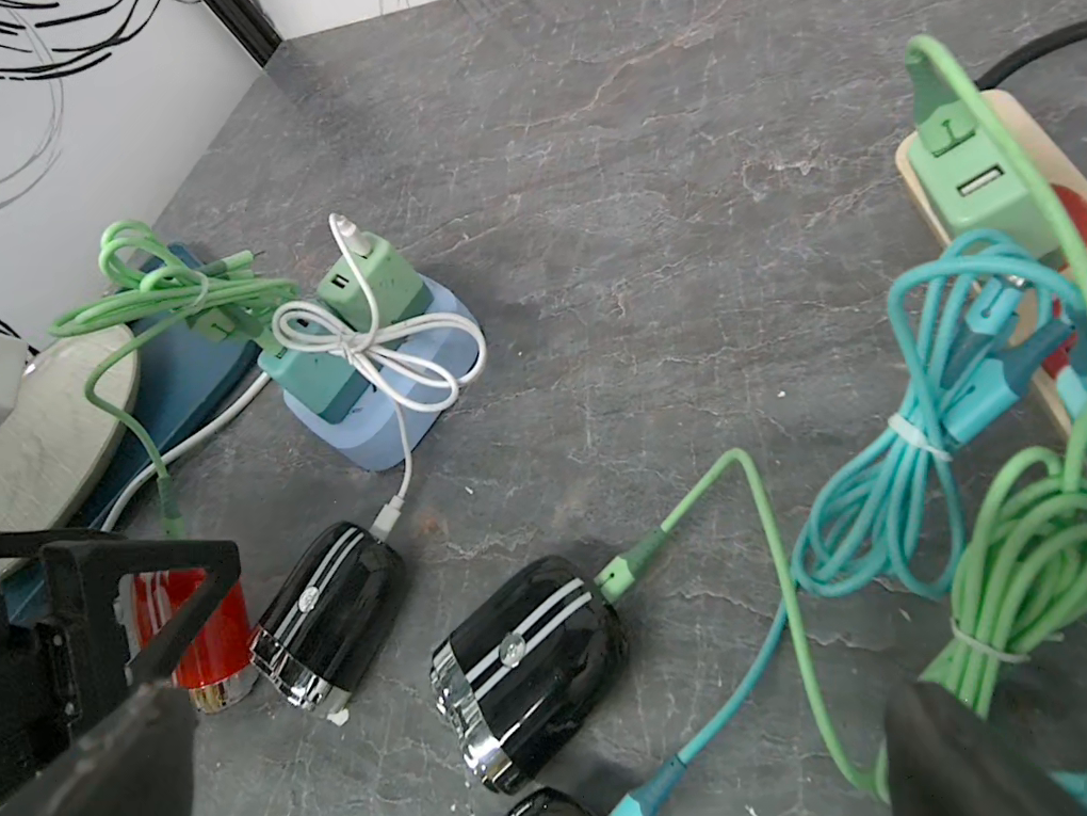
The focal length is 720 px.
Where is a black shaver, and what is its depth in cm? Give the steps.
Position in the image: (524, 668)
Edges: (471, 615), (581, 725)
Size in the image = sqrt((581 - 471)^2 + (725 - 615)^2) = 156 px
Actual size ≈ 5.4 cm
Distance from the camera = focal length * actual size / size in the image = 720 * 5.4 / 156 = 24.9 cm
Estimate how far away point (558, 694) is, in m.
0.241
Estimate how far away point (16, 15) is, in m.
0.660
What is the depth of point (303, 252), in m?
0.537
